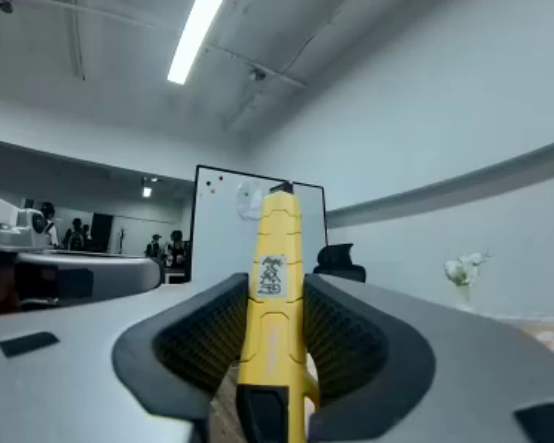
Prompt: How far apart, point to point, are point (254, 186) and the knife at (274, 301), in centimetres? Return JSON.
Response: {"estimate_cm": 162.5}

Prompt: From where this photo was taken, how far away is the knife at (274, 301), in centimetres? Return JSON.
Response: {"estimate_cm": 11.5}

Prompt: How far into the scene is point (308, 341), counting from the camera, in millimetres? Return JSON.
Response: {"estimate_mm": 105}

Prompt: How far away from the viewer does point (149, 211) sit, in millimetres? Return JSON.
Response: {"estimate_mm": 4912}

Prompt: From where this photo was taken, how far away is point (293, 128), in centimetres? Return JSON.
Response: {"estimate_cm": 258.8}

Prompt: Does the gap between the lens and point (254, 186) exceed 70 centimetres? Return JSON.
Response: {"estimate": true}

